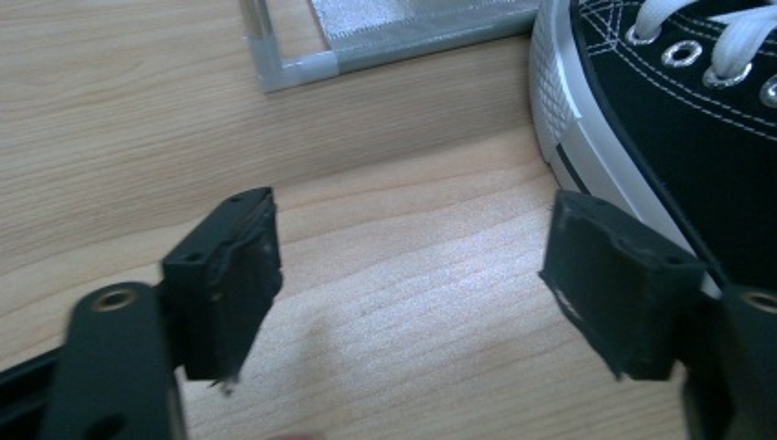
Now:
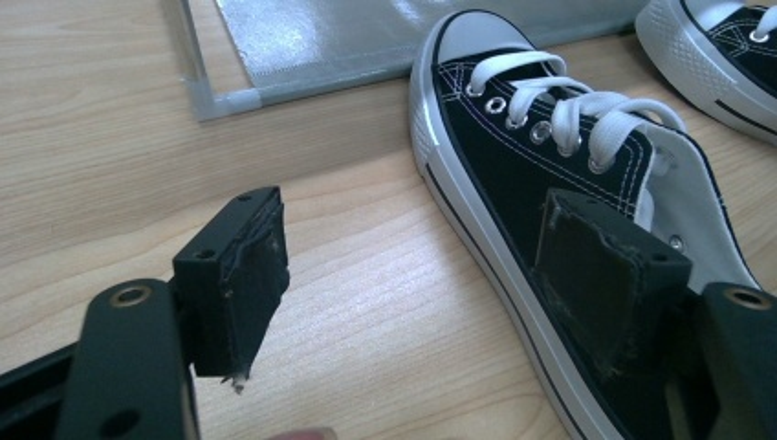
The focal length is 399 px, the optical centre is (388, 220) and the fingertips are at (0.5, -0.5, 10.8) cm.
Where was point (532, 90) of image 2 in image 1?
[758, 24]
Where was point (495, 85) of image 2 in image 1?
[680, 24]
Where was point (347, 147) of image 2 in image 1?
[445, 123]
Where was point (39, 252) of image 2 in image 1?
[79, 243]
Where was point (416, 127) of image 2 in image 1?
[544, 94]
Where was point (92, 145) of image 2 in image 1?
[148, 121]
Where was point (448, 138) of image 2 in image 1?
[597, 107]
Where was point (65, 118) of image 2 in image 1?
[125, 91]
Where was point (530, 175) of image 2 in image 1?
[753, 153]
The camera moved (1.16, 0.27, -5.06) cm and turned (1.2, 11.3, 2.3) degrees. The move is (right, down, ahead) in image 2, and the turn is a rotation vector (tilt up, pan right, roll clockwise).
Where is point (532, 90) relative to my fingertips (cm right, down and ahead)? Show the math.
Same point in image 1: (758, 24)
Lens distortion: small
Corrected for the turn = (758, 24) rotated by (-1.2, -11.3, -2.3) degrees = (624, 49)
Disparity in x = 624 − 532 = 92 px
Pixels from centre = 624 − 388 = 236 px
Depth = (focal length × move right − pixels from centre × move ahead) ÷ disparity = (399 × 1.16 − 236 × (-5.06)) ÷ 92 = (462.84 − (-1194.16)) ÷ 92 = 1657 ÷ 92 = 18.0 cm
Right of the camera = (x − centre x) × depth ÷ focal length = (532 − 388) × 18.0 ÷ 399 = 6.5 cm
Down from the camera = (y − centre y) × depth ÷ focal length = (90 − 220) × 18.0 ÷ 399 = -5.9 cm
From the fingertips = (right, down, depth) − fingertips = (6.5, -5.9, 18.0) − (0.5, -0.5, 10.8) = (6.0, -5.4, 7.2) cm
If I closed now, would that point be between the fingertips? no
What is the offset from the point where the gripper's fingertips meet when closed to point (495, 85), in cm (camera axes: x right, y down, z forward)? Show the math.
Same point in image 1: (680, 24)
Lens distortion: small
Corrected for the turn = (680, 24) rotated by (-1.2, -11.3, -2.3) degrees = (565, 46)
Disparity in x = 565 − 495 = 70 px
Pixels from centre = 565 − 388 = 177 px
Depth = (focal length × move right − pixels from centre × move ahead) ÷ disparity = (399 × 1.16 − 177 × (-5.06)) ÷ 70 = (462.84 − (-895.62)) ÷ 70 = 1358.46 ÷ 70 = 19.4 cm
Right of the camera = (x − centre x) × depth ÷ focal length = (495 − 388) × 19.4 ÷ 399 = 5.2 cm
Down from the camera = (y − centre y) × depth ÷ focal length = (85 − 220) × 19.4 ÷ 399 = -6.6 cm
From the fingertips = (right, down, depth) − fingertips = (5.2, -6.6, 19.4) − (0.5, -0.5, 10.8) = (4.7, -6.1, 8.6) cm
If I closed now, would that point be between the fingertips? no
